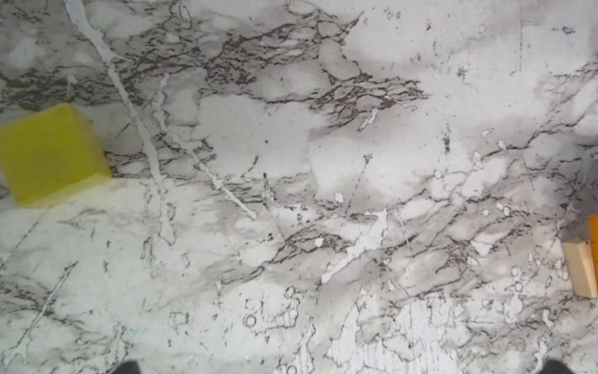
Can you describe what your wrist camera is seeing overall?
I'm looking at a pale surface with a grey, marble-like pattern of dark veins. There is a yellow block near the left edge, and a cream or wood-coloured block and something orange are partly visible at the right edge. Dark tips, probably parts of my gripper, show at the bottom corners.
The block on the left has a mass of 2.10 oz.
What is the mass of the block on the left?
2.10 oz
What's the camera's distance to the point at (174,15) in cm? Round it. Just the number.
22
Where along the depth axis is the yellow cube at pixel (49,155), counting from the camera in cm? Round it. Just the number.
18
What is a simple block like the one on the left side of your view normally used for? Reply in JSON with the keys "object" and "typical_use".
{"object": "block", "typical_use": "stacking, building and sorting in play or practice tasks"}
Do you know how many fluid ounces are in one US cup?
8 fluid ounces
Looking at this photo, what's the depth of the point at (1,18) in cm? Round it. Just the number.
21
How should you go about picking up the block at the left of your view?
I should centre my gripper over it, line the fingers up with two opposite flat sides, and close gently before lifting straight up.
